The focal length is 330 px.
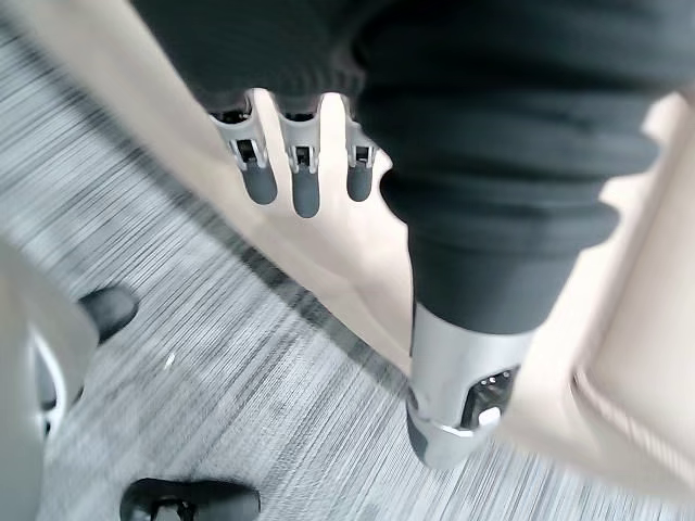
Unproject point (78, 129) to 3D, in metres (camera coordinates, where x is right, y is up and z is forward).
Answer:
(-0.430, 0.215, 0.511)

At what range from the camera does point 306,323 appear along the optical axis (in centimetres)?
61.1

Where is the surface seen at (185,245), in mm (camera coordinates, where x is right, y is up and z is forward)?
(-285, 38, 549)

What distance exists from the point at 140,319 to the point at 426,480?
2.008 feet

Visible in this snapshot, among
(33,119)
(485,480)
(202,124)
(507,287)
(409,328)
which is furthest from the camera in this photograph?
(485,480)

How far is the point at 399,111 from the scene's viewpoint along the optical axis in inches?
2.01

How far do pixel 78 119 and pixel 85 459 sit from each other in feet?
1.664

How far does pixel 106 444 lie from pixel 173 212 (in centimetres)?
36.1

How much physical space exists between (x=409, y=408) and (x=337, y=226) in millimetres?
201

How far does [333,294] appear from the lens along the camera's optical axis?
38.1 cm

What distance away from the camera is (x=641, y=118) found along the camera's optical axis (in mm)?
45

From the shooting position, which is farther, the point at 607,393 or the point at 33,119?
the point at 33,119

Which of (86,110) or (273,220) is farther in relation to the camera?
(86,110)

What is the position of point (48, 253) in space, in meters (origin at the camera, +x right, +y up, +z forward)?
(-0.446, 0.022, 0.477)

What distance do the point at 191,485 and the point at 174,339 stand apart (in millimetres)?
224

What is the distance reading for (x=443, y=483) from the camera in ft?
2.256

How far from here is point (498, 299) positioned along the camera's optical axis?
0.065 meters

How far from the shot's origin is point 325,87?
0.068 meters

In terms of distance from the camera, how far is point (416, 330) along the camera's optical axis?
83 mm

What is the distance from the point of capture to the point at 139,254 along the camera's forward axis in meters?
0.523

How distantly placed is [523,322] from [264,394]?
57.1 centimetres

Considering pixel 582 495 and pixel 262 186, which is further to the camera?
pixel 582 495

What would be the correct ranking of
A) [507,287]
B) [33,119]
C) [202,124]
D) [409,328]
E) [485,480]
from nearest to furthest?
[507,287] → [202,124] → [409,328] → [33,119] → [485,480]
